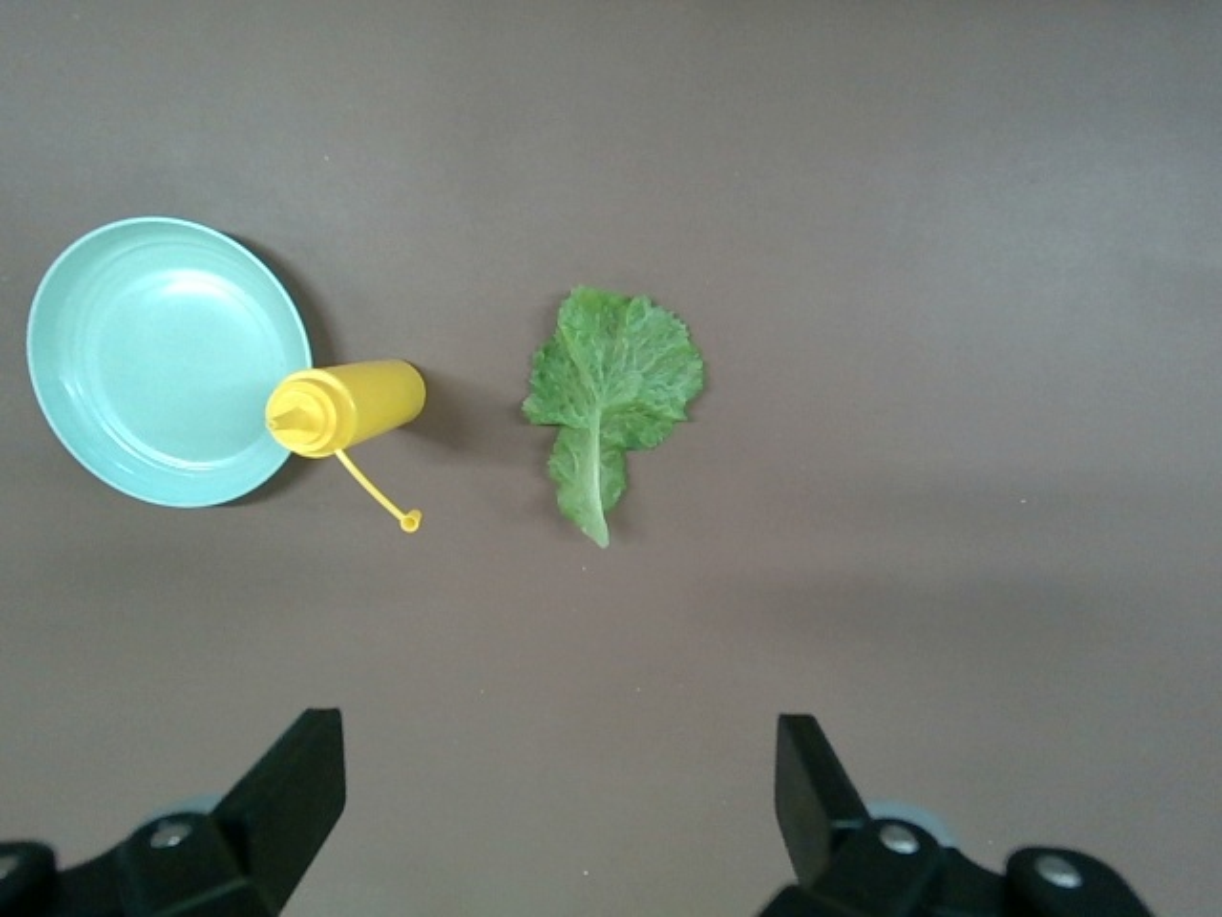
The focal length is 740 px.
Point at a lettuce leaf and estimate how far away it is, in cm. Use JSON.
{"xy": [613, 390], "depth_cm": 50.1}
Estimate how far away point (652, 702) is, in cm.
57.0
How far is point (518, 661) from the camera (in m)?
0.567
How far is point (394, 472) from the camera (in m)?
0.540
